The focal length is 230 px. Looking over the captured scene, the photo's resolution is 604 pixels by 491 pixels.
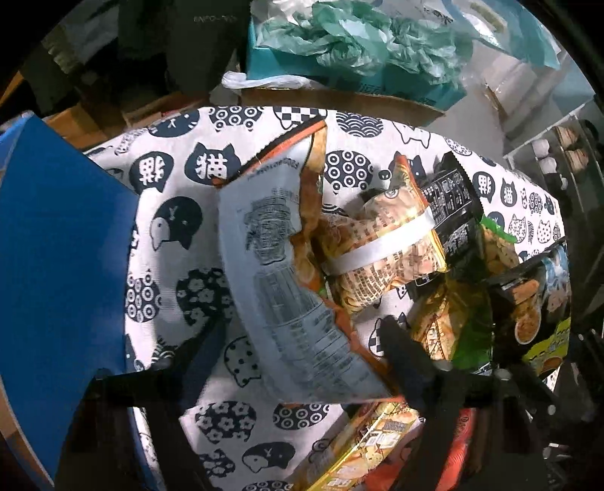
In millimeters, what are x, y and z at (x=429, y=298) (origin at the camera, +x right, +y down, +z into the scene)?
(102, 35, 161)

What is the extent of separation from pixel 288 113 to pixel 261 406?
21.0cm

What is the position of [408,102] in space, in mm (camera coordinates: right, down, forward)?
(166, -234, 272)

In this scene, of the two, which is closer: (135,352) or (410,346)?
(410,346)

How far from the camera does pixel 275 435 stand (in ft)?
0.425

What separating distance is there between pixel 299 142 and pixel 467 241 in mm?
160

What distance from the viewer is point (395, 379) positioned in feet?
0.277

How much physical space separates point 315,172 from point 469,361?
0.188 metres

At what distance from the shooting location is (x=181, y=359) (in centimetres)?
7.3

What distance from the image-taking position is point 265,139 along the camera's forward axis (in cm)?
15.0

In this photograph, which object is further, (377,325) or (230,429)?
(377,325)

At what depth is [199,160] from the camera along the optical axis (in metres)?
0.139

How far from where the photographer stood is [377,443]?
117 mm

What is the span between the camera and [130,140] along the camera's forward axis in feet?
0.428

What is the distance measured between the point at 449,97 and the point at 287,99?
10.48 inches

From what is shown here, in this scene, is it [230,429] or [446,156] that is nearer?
[230,429]

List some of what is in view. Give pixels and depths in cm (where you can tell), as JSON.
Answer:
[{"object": "blue box", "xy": [57, 246]}, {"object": "orange packet", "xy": [287, 272], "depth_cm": 8.6}]

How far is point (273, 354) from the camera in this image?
87 mm
